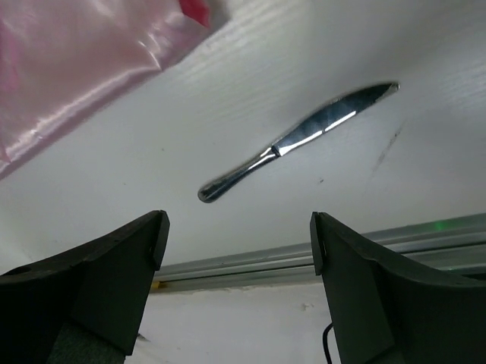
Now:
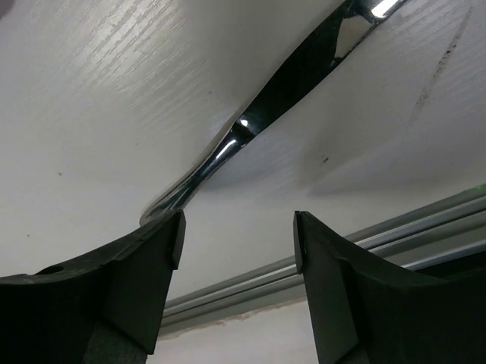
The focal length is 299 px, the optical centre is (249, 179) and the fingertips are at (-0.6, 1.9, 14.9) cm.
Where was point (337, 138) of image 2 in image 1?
[330, 169]
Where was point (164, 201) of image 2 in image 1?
[219, 182]
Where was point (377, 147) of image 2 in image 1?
[353, 180]
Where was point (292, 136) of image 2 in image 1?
[303, 161]
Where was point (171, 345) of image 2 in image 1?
[184, 301]
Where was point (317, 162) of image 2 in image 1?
[316, 181]
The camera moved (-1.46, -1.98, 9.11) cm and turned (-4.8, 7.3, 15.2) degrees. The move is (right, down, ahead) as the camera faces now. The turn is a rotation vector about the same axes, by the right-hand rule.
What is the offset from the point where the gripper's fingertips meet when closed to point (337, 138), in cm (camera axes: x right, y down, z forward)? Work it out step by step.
Same point in image 1: (330, 169)
Lens distortion: small
With the camera's turn undone = (330, 169) rotated by (4.8, -7.3, -15.2) degrees = (283, 129)
Disparity in x = 283 - 337 = -54 px
Pixels from centre = 283 - 249 = 34 px
Depth = (focal length × move right - pixels from centre × move ahead) / disparity = (299 × (-1.46) - 34 × 9.11) / (-54) = (-436.54 - 309.74) / (-54) = -746.28 / (-54) = 13.8 cm
Right of the camera = (x - centre x) × depth / focal length = (337 - 249) × 13.8 / 299 = 4.1 cm
Down from the camera = (y - centre y) × depth / focal length = (138 - 179) × 13.8 / 299 = -1.9 cm
From the fingertips = (right, down, depth) - fingertips = (4.1, -1.9, 13.8) - (-0.6, 1.9, 14.9) = (4.7, -3.8, -1.1) cm
Would the fingertips close on that exact spot? no
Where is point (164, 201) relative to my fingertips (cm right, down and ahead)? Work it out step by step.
Same point in image 1: (219, 182)
Lens distortion: small
With the camera's turn undone = (219, 182) rotated by (4.8, -7.3, -15.2) degrees = (179, 170)
Disparity in y = 170 - 201 = -31 px
Pixels from centre = 170 - 179 = -9 px
Depth = (focal length × move down - pixels from centre × move ahead) / disparity = (299 × (-1.98) - (-9) × 9.11) / (-31) = (-592.02 - (-81.99)) / (-31) = -510.03 / (-31) = 16.5 cm
Right of the camera = (x - centre x) × depth / focal length = (164 - 249) × 16.5 / 299 = -4.7 cm
Down from the camera = (y - centre y) × depth / focal length = (201 - 179) × 16.5 / 299 = 1.2 cm
From the fingertips = (right, down, depth) - fingertips = (-4.7, 1.2, 16.5) - (-0.6, 1.9, 14.9) = (-4.1, -0.7, 1.6) cm
Would the fingertips close on that exact spot? no
